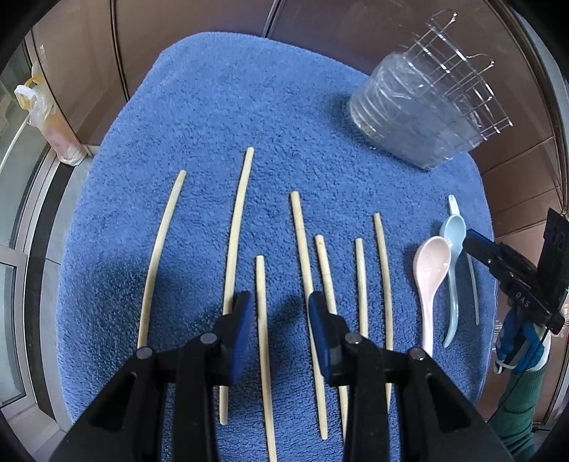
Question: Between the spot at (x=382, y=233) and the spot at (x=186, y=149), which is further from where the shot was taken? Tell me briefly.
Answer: The spot at (x=382, y=233) is the farther one.

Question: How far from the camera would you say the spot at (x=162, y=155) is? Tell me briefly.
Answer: It's about 13.2 centimeters away.

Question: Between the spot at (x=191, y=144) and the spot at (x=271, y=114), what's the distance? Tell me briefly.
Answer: Just about 7.5 centimeters.

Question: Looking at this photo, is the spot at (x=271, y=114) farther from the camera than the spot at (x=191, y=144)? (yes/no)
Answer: Yes.

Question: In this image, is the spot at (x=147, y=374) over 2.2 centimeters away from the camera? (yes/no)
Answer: Yes.

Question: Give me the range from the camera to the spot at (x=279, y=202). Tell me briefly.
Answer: Somewhere near 15.1 centimeters.

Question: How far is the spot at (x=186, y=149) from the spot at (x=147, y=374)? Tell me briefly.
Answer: About 14.2 centimeters apart.

